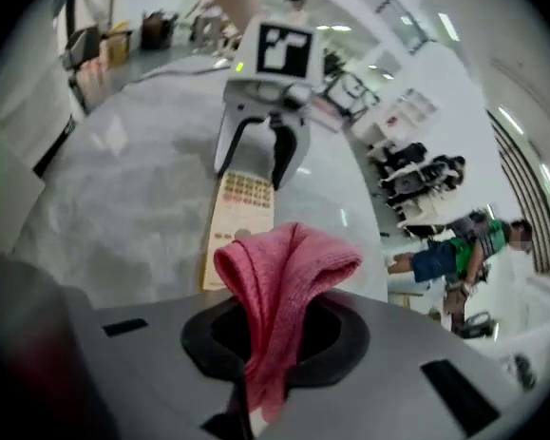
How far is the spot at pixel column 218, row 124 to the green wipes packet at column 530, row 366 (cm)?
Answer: Not in the image.
